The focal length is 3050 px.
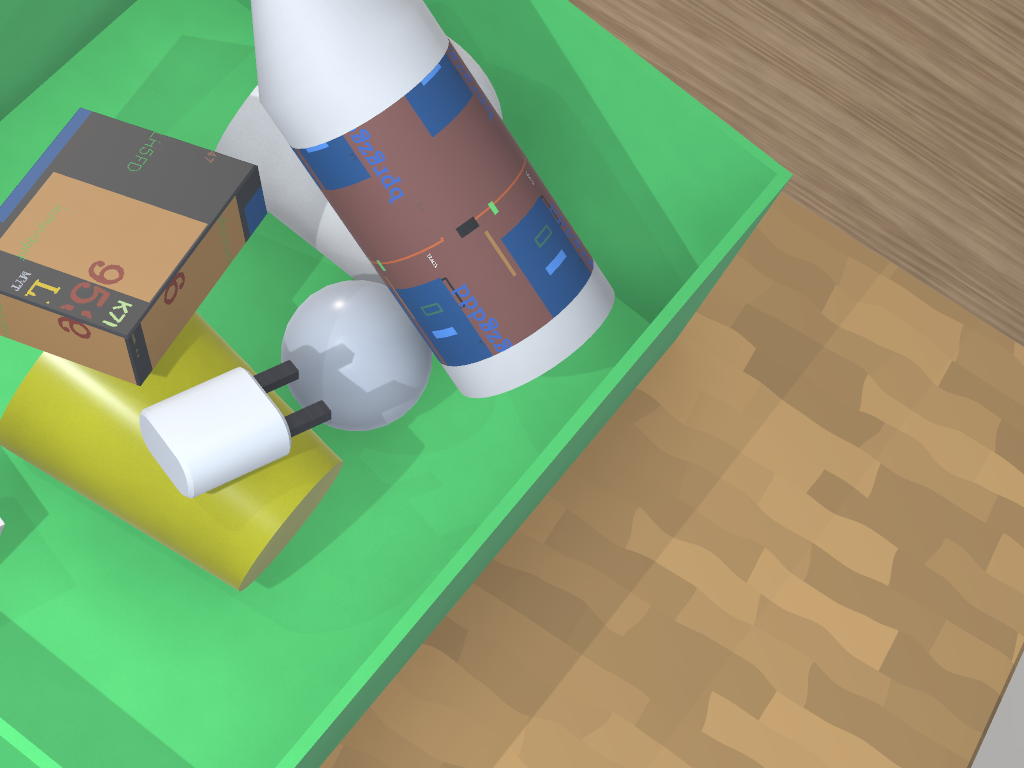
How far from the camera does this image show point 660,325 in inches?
42.75

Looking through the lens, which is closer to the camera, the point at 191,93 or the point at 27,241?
the point at 27,241

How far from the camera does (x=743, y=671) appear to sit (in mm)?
1168

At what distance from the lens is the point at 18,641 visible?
107.2 centimetres

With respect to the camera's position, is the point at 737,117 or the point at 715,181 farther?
the point at 737,117

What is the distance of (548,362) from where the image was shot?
1092 mm

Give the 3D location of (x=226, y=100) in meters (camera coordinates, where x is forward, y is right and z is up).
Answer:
(1.222, -0.114, 0.114)

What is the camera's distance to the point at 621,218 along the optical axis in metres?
1.20

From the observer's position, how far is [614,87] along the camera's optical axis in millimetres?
1159

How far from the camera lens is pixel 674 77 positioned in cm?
253.6

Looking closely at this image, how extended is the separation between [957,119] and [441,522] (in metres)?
1.54

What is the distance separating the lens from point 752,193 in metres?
1.15

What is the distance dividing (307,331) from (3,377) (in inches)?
4.46

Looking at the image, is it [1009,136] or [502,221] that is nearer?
[502,221]

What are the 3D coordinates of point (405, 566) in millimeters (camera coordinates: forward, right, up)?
(1139, -40, -68)

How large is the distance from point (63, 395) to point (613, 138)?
25.2 centimetres
